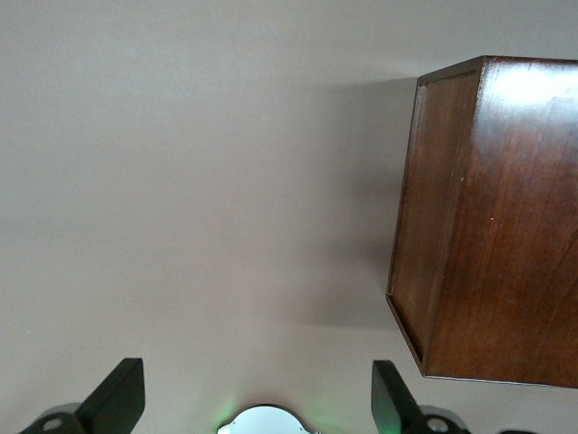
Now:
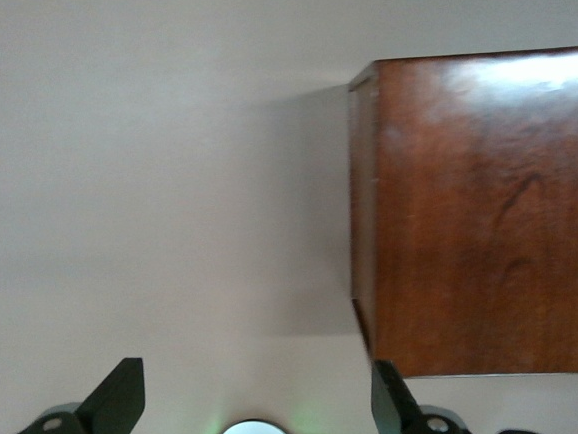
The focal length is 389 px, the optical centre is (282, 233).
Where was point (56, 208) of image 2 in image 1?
[94, 170]
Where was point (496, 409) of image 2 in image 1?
[509, 416]
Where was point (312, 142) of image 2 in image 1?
[371, 132]
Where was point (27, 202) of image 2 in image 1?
[64, 160]
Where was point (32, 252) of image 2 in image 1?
[63, 213]
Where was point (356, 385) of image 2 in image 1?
hidden
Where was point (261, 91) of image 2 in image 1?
[327, 74]
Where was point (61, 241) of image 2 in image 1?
[95, 205]
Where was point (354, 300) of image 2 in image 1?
[391, 296]
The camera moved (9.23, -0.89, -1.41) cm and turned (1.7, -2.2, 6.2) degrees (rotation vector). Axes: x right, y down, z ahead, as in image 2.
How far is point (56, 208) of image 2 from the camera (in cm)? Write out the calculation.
In image 1: (94, 170)
Lens distortion: small
Corrected for the turn = (94, 170) rotated by (-1.7, 2.2, -6.2) degrees = (108, 202)
Disparity in x = 108 - 56 = 52 px
Pixels from centre = 108 - 282 = -174 px
Depth = (focal length × move right - pixels from centre × move ahead) / disparity = (389 × 9.23 - (-174) × (-1.41)) / 52 = (3590.47 - 245.34) / 52 = 3345.13 / 52 = 64.3 cm
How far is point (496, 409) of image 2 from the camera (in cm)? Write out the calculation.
In image 1: (509, 416)
Lens distortion: small
Corrected for the turn = (509, 416) rotated by (-1.7, 2.2, -6.2) degrees = (553, 407)
Disparity in x = 553 - 496 = 57 px
Pixels from centre = 553 - 282 = 271 px
Depth = (focal length × move right - pixels from centre × move ahead) / disparity = (389 × 9.23 - 271 × (-1.41)) / 57 = (3590.47 - (-382.11)) / 57 = 3972.58 / 57 = 69.7 cm
